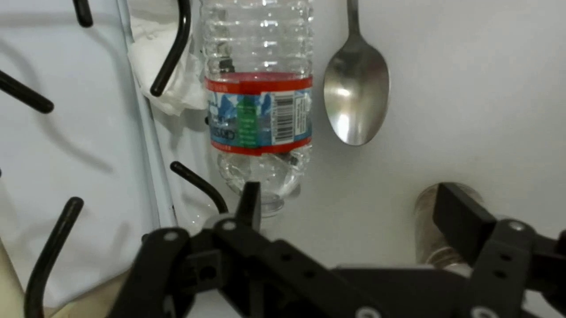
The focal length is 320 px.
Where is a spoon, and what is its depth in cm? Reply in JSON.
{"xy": [356, 76], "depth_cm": 19.8}
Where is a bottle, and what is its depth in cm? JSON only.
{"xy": [256, 30], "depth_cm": 17.6}
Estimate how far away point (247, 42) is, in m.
0.177
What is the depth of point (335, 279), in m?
0.080
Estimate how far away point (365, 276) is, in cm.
9.2
